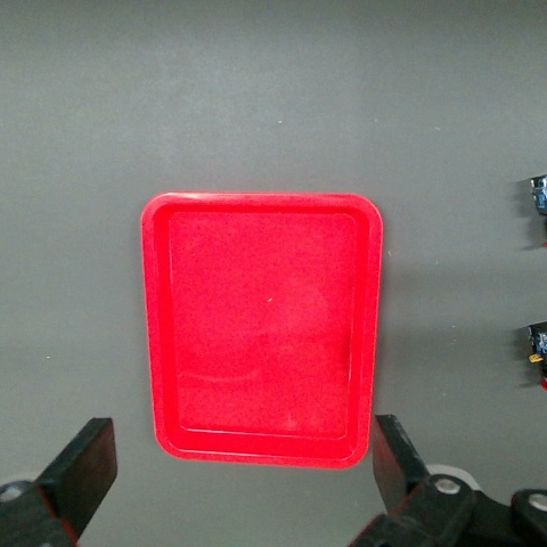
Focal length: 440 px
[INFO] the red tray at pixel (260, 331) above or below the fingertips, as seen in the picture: above
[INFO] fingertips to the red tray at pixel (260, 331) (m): 0.368
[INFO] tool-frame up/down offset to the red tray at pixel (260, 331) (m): down by 0.033
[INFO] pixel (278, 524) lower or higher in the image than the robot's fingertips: lower
